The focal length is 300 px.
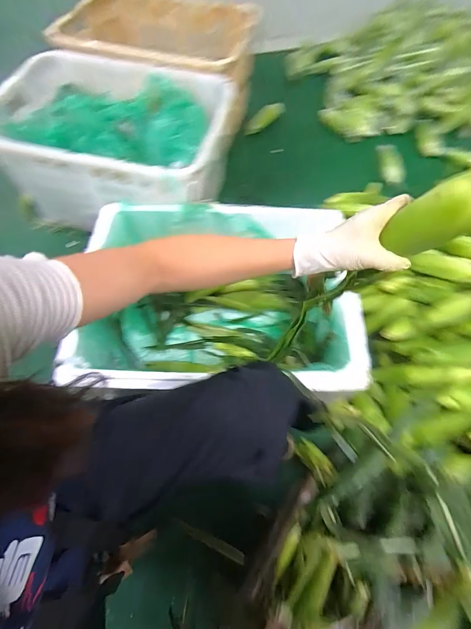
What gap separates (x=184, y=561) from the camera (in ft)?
2.332

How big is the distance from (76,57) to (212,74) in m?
0.422

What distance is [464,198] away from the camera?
294 mm

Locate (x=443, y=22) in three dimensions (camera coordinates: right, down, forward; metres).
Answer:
(0.953, -1.342, 1.376)

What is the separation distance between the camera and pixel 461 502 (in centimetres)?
36.9

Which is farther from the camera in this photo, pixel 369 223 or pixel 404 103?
pixel 404 103

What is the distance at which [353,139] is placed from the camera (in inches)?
53.03

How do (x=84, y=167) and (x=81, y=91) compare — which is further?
(x=81, y=91)

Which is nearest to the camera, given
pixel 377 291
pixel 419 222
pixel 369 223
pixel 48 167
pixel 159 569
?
pixel 419 222

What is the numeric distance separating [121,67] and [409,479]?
1235mm

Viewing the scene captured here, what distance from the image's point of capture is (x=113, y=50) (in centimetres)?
93.2

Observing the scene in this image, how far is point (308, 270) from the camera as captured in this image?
1.284 ft

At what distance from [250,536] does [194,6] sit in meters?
1.736

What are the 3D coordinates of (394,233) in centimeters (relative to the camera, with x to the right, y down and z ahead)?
(18.5, -9.5, 35.0)

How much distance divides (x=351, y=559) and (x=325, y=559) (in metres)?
0.028

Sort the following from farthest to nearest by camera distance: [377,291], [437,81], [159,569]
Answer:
[437,81] → [377,291] → [159,569]

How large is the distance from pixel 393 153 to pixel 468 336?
35.84 inches

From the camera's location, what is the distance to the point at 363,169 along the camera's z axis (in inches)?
49.82

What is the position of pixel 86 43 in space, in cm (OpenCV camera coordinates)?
(-46.5, -84.6, 92.7)

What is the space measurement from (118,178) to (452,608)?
97.6cm

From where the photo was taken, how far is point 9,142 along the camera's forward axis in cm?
74.4

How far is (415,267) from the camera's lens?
90.3 centimetres

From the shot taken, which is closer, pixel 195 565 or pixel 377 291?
pixel 195 565
